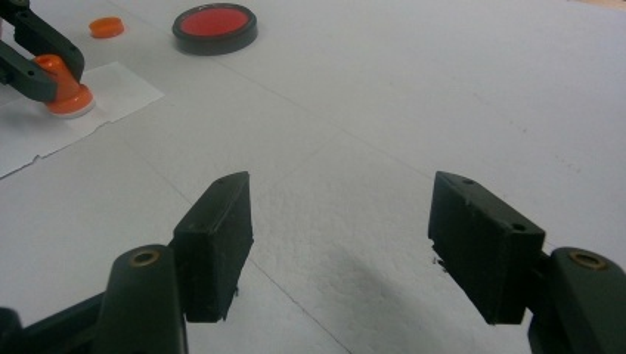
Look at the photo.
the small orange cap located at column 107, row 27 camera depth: 27.3 centimetres
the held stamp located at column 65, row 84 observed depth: 19.0 centimetres
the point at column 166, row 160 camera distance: 17.7 centimetres
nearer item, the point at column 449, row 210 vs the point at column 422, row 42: The point at column 449, row 210
